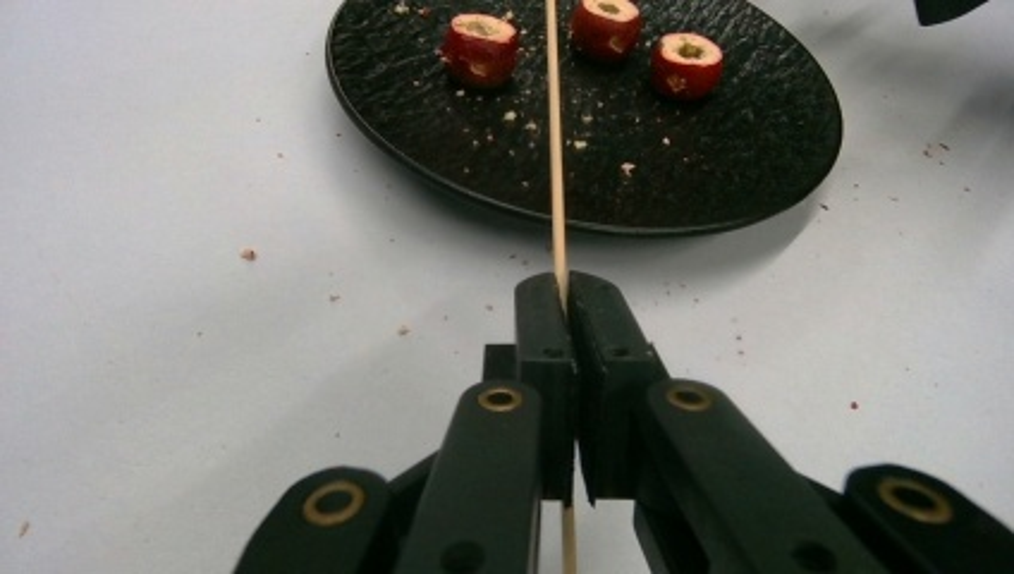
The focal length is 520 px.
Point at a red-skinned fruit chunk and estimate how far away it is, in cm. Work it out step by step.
Pixel: (479, 41)
Opposite edges: (441, 51), (517, 51)
Apparent span = 517 - 441 = 76 px
Physical span ≈ 3.0 cm
Distance from the camera = focal length · physical span / apparent span = 520 · 3.0 / 76 = 20.5 cm
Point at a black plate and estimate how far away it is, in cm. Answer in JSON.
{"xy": [730, 154], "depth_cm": 19.8}
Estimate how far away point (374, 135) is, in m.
0.166
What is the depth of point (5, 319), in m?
0.142
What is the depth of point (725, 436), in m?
0.062
